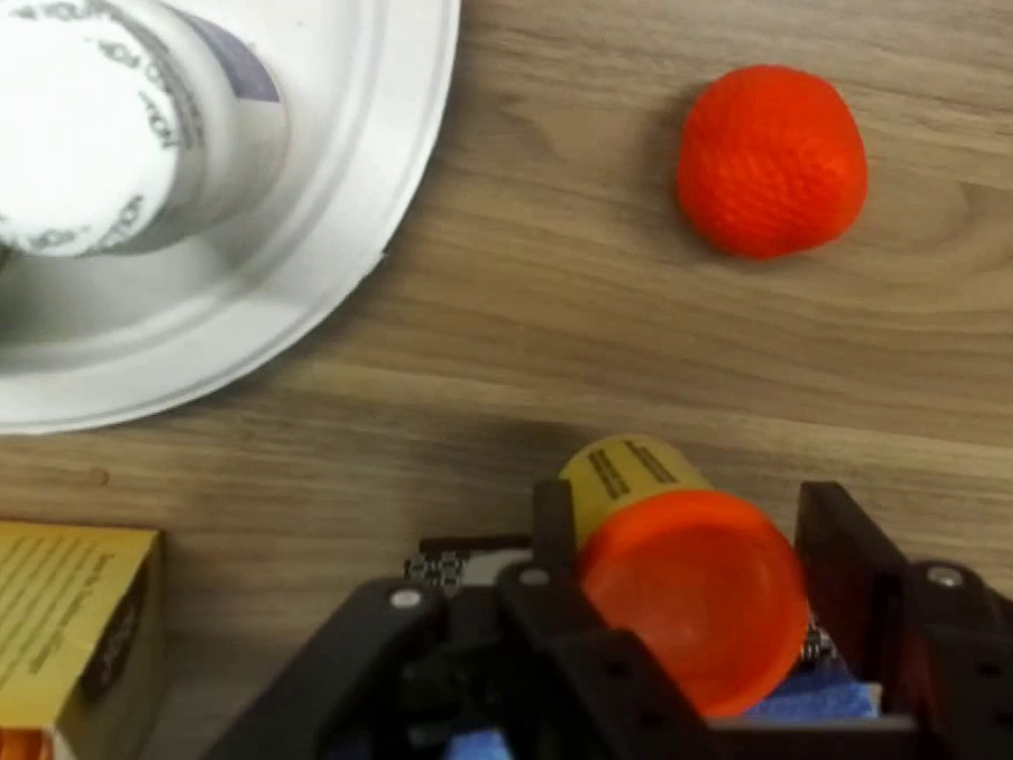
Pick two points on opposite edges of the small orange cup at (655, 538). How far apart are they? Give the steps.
Physical span ~ 6.7 cm
Endpoints: (572, 456), (790, 671)
Apparent span = sqrt((790 - 572)**2 + (671 - 456)**2) = 306 px
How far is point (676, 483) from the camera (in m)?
0.171
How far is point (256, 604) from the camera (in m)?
0.263
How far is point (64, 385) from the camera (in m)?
0.208
